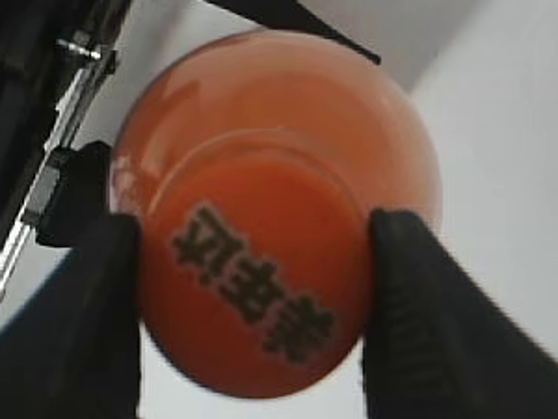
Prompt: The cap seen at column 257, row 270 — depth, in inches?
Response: From the lens, the cap seen at column 257, row 270 is about 4.2 in away.

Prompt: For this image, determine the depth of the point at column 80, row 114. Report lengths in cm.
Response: The depth of the point at column 80, row 114 is 26.2 cm.

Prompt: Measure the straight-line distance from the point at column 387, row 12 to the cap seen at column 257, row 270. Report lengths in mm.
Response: As the crow flies, the point at column 387, row 12 to the cap seen at column 257, row 270 is 243 mm.

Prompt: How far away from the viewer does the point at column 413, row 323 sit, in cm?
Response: The point at column 413, row 323 has a depth from the camera of 9.7 cm.

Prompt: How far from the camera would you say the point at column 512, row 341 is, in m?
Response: The camera sees the point at column 512, row 341 at a depth of 0.089 m.

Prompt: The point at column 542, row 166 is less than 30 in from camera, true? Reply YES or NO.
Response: YES

